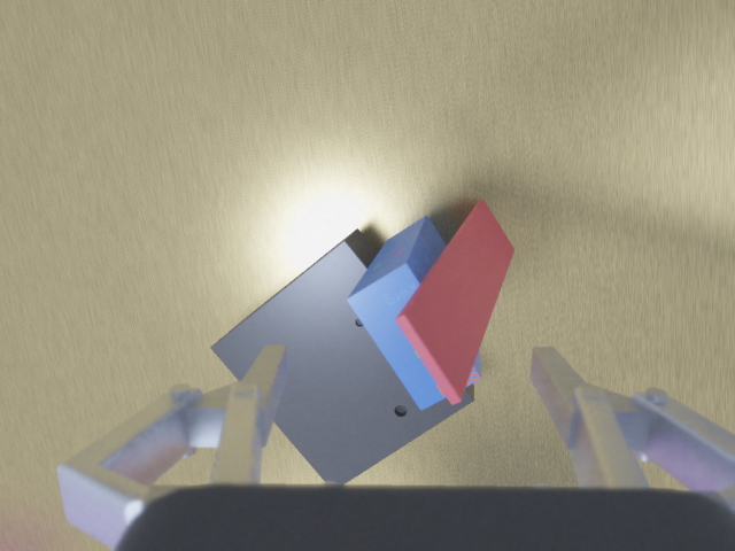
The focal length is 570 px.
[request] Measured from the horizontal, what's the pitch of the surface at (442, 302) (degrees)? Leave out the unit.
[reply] 77
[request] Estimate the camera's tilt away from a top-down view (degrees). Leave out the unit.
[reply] 17
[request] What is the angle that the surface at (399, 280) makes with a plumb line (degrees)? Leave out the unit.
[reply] 90
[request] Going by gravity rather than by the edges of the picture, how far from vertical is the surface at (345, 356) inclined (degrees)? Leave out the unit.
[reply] 90
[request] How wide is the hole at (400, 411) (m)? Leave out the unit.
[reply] 0.009
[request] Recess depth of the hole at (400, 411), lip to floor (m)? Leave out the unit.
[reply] 0.006
